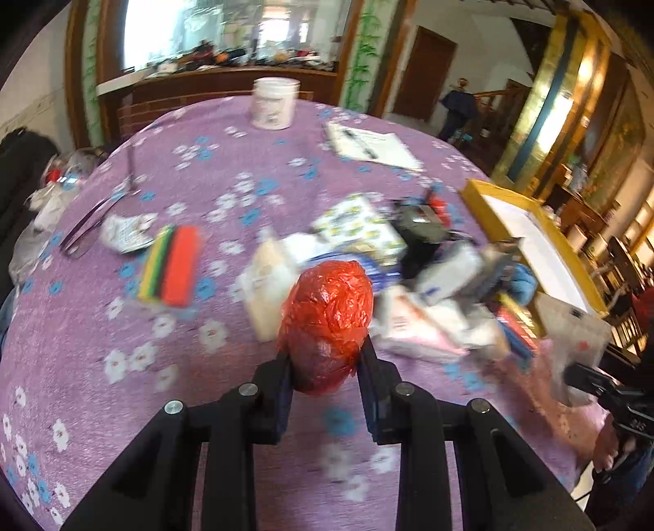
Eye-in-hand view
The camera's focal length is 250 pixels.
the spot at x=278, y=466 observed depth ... 122 millimetres
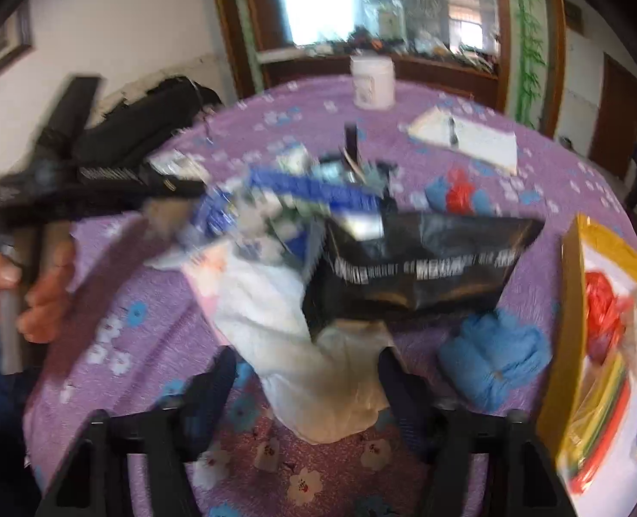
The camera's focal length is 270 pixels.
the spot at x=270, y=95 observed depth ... 571 millimetres
